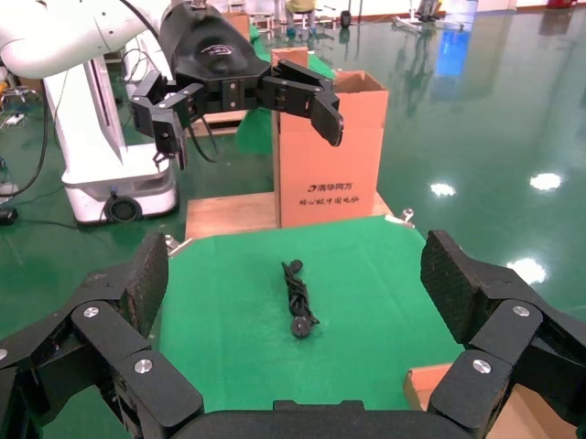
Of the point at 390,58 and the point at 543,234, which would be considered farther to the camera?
the point at 390,58

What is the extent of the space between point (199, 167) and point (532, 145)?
7.931ft

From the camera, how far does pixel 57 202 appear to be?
2645 millimetres

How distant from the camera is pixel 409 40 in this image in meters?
5.433

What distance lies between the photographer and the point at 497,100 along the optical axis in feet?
12.168

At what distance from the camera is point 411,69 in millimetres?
4458

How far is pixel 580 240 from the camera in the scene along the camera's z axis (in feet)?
6.804

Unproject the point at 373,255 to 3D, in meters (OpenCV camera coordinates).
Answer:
(0.179, 0.082, 0.912)

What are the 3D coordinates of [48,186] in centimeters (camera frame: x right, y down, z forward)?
(-181.2, -24.7, 284.6)

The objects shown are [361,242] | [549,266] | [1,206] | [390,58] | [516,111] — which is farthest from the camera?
[390,58]

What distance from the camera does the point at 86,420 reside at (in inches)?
50.83

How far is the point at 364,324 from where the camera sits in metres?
0.740

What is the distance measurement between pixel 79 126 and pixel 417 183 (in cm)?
197.9

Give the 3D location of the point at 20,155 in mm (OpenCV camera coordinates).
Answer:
(-2296, -545, 3227)

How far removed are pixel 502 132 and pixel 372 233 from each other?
105.03 inches

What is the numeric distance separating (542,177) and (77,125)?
275.9 cm

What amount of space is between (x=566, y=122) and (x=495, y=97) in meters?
0.659

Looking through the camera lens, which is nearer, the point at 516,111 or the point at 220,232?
the point at 220,232

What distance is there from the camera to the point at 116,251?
2.179 m

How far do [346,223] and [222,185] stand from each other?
1782 mm

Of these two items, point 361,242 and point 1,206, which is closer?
point 361,242

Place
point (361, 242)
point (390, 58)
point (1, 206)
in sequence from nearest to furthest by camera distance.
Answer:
point (361, 242)
point (1, 206)
point (390, 58)

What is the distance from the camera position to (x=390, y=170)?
2.688 meters
